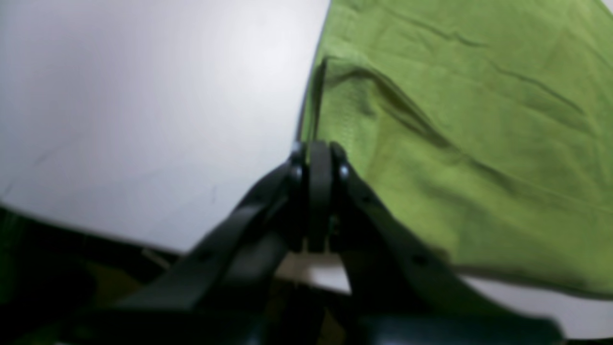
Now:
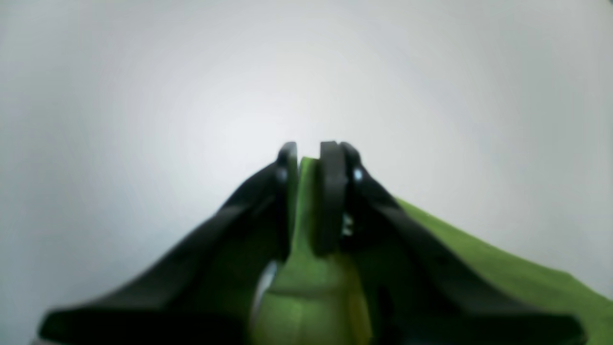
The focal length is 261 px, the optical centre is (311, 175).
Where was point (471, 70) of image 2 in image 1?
out of view
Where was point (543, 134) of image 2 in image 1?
out of view
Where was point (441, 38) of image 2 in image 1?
out of view
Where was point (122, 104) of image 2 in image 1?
out of view
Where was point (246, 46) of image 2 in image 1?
out of view
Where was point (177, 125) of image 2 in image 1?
out of view
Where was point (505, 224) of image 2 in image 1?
out of view
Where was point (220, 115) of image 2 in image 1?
out of view
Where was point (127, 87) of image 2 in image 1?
out of view
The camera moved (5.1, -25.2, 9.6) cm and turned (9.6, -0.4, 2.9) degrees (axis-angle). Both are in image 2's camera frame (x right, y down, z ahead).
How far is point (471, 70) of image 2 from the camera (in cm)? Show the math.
Same point in image 1: out of view, so can't triangulate
Depth by eye ≈ 17.3 cm
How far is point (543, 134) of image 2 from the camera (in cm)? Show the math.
Same point in image 1: out of view, so can't triangulate
Depth by eye ≈ 17.1 cm
